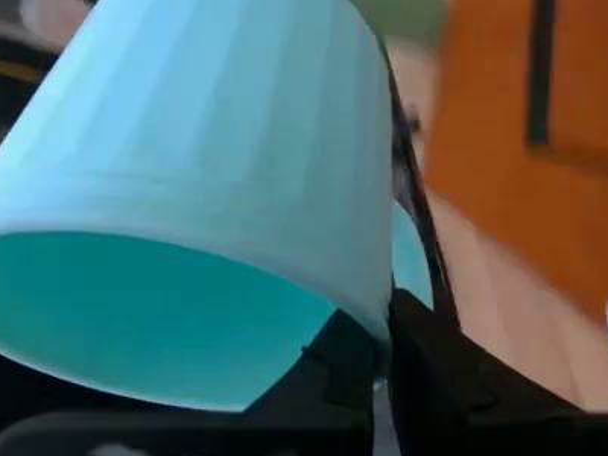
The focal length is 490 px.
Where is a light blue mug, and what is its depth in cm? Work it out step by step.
Pixel: (129, 304)
Opposite edges: (90, 386), (355, 9)
Apparent span = √((355 - 90)² + (386 - 9)²) = 461 px
Physical span ≈ 11.8 cm
Distance from the camera = focal length · physical span / apparent span = 490 · 11.8 / 461 = 12.5 cm
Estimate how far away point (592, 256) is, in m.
0.339
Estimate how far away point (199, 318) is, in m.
0.138
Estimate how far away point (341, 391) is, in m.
0.062
